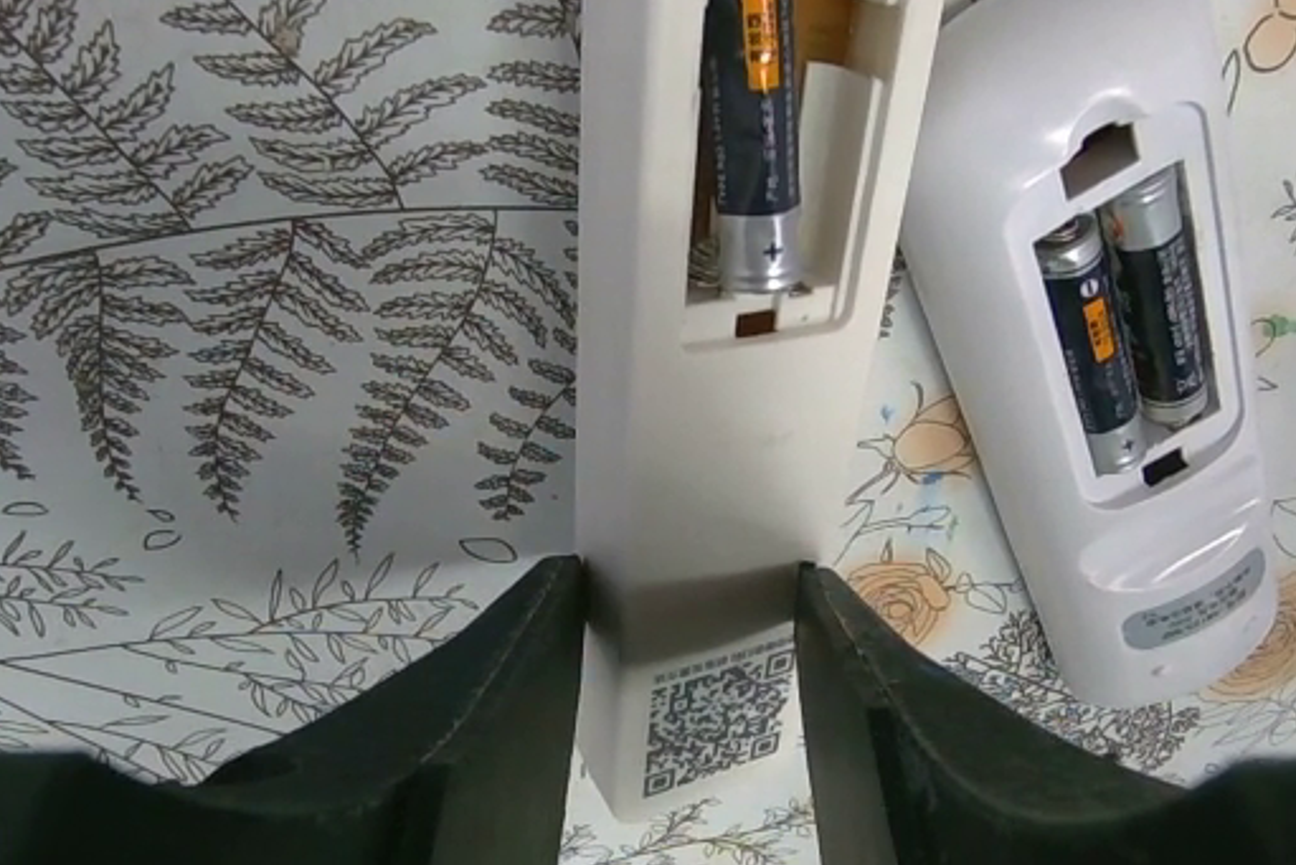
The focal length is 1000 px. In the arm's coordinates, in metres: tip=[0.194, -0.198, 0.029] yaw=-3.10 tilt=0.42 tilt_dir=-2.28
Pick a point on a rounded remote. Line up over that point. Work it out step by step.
Rounded remote: at (1188, 561)
Going straight down, the gripper lands at: (688, 588)
Gap right in the picture ~ 0.085 m
Gap up in the picture ~ -0.008 m, ignoring height (the point only appears above the landing spot because of the viewpoint)
Picture right, in the arm's axes = (cos(yaw), sin(yaw)) = (cos(-3.10), sin(-3.10)) = (-0.999, -0.042)
Picture up, in the arm's axes = (-sin(yaw), cos(yaw)) = (0.042, -0.999)
Move = gap right * picture right + gap up * picture up = 0.085 * (-0.999, -0.042) + (-0.008) * (0.042, -0.999) = (-0.085, 0.004) m
Goal = tip + move = (0.194, -0.198) + (-0.085, 0.004) = (0.109, -0.194) m
Length of the move = sqrt((-0.085)**2 + 0.004**2) = 0.085 m
Lined up already (within 0.02 m)? 0.085 >= 0.02, so no
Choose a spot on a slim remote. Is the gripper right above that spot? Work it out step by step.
Slim remote: at (668, 447)
Going straight down, the gripper lands at: (688, 588)
Gap right in the picture ~ -0.005 m
Gap up in the picture ~ 0.030 m
Picture right, in the arm's axes = (cos(yaw), sin(yaw)) = (cos(-3.10), sin(-3.10)) = (-0.999, -0.042)
Picture up, in the arm's axes = (-sin(yaw), cos(yaw)) = (0.042, -0.999)
Move = gap right * picture right + gap up * picture up = -0.005 * (-0.999, -0.042) + 0.030 * (0.042, -0.999) = (0.006, -0.030) m
Goal = tip + move = (0.194, -0.198) + (0.006, -0.030) = (0.200, -0.228) m
Length of the move = sqrt(0.006**2 + (-0.030)**2) = 0.031 m
Lined up (within 0.02 m)? 0.031 >= 0.02, so no
